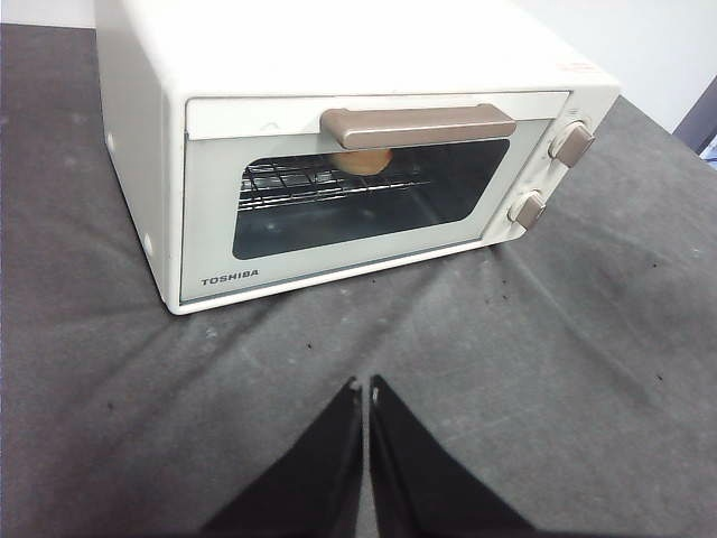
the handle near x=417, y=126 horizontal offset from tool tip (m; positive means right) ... 0.029
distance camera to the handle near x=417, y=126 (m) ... 0.295
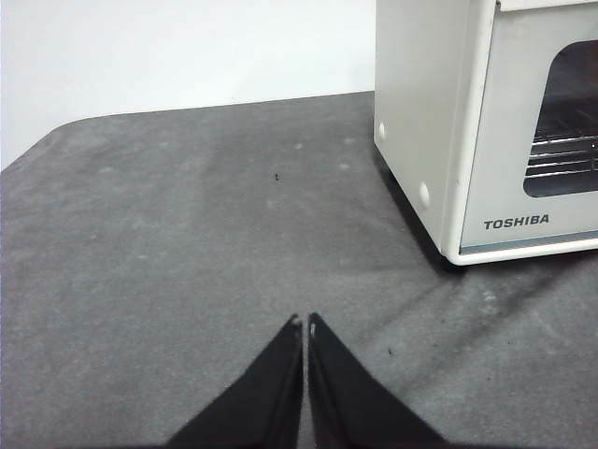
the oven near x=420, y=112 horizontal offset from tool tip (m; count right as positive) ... 0.077
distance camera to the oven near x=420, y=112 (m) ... 0.286
